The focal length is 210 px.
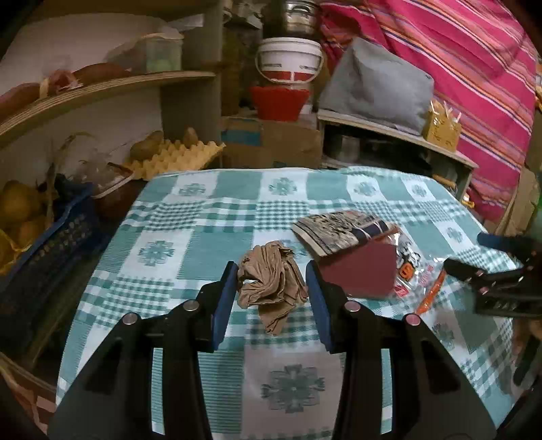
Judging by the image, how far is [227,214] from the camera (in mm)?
298

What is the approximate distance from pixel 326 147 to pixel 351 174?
53.9cm

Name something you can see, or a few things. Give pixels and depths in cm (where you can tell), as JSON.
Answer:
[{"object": "pink striped cloth", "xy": [474, 68]}, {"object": "printed wrapper", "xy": [342, 234], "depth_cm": 20.3}, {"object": "egg tray", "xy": [173, 156], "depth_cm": 60.5}, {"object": "grey bag", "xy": [376, 81], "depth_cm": 63.8}, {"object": "dark red paper", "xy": [359, 274], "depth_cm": 19.0}, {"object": "crumpled brown paper", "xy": [271, 288], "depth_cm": 11.0}]

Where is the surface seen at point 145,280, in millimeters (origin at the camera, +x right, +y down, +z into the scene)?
(-138, 72, 193)

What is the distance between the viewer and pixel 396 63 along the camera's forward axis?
568mm

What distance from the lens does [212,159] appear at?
641 millimetres

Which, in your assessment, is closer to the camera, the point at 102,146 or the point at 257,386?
the point at 257,386

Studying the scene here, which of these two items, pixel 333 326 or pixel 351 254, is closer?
pixel 333 326

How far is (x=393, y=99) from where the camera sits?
0.648m

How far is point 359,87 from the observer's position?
27.88 inches

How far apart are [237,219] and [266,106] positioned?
22.15 inches

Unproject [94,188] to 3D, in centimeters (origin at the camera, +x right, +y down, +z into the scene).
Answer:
(-36.2, -5.6, 31.4)

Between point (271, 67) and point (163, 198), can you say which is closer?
point (163, 198)

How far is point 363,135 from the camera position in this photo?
2.733 feet

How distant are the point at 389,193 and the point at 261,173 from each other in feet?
0.849

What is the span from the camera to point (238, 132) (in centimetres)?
70.0

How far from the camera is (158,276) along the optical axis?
20.1 cm

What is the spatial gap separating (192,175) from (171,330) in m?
0.364
